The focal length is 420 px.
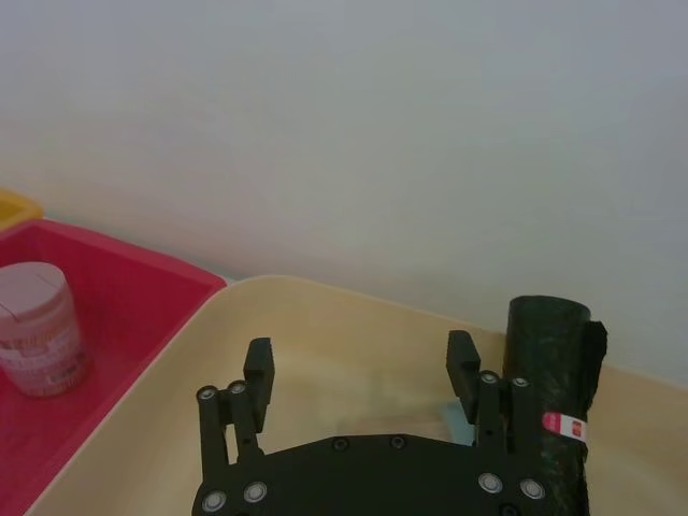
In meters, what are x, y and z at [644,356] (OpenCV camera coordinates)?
(0.240, 0.079, 0.336)

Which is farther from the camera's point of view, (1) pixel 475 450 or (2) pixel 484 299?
(2) pixel 484 299

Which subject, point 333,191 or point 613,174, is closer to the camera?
point 613,174

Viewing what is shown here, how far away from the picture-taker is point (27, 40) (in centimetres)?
34.2

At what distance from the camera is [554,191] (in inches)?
11.17

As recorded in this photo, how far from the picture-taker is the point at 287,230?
0.369 meters

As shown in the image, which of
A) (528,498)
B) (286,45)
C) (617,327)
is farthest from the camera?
(617,327)

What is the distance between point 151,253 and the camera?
0.308 metres

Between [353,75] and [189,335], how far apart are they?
0.197 meters

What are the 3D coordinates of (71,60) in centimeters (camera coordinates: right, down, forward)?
(-22.3, -16.0, 34.0)

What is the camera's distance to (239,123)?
0.323 metres

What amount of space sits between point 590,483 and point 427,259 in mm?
192

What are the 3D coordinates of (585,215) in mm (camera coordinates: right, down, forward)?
(164, -29, 287)

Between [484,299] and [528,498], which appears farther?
[484,299]

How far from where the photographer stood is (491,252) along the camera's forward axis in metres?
0.323

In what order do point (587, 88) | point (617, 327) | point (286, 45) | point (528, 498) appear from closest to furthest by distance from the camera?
1. point (528, 498)
2. point (587, 88)
3. point (286, 45)
4. point (617, 327)

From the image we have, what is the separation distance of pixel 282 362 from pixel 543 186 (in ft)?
0.748

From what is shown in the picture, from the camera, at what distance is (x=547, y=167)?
276 millimetres

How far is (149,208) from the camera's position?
40.5cm

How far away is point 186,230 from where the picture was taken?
0.407 metres

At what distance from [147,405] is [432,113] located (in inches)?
9.71

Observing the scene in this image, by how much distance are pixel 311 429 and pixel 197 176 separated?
0.752 feet

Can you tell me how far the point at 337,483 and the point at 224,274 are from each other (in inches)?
13.61
